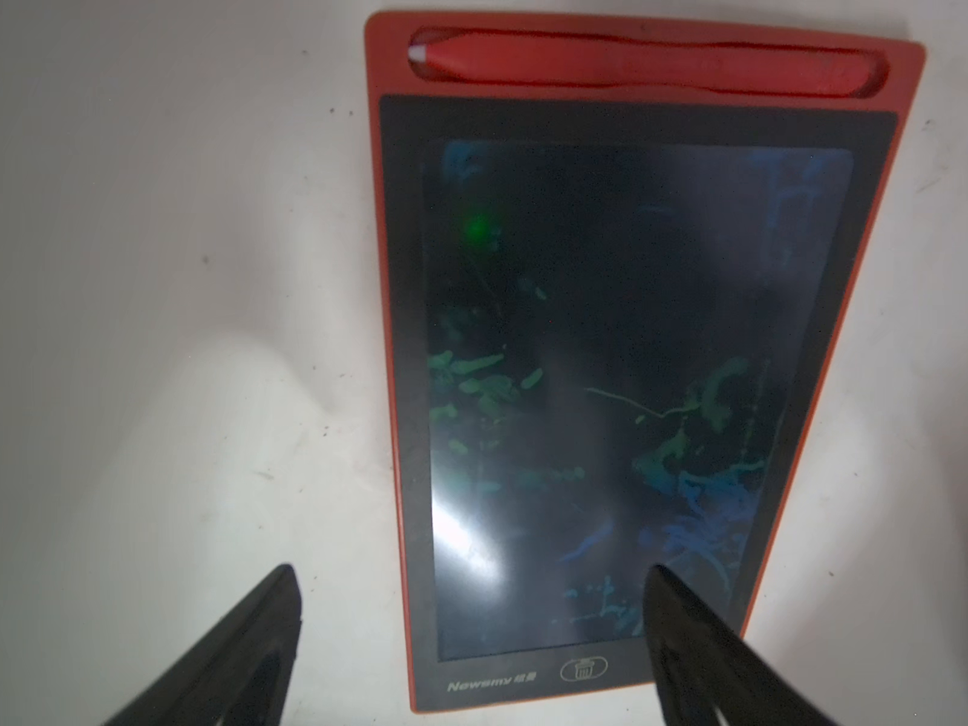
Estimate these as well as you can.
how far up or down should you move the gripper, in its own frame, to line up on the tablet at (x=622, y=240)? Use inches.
2.6 up
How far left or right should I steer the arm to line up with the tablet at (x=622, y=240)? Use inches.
1.4 right
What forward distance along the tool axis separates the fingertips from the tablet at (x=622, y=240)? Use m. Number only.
0.040
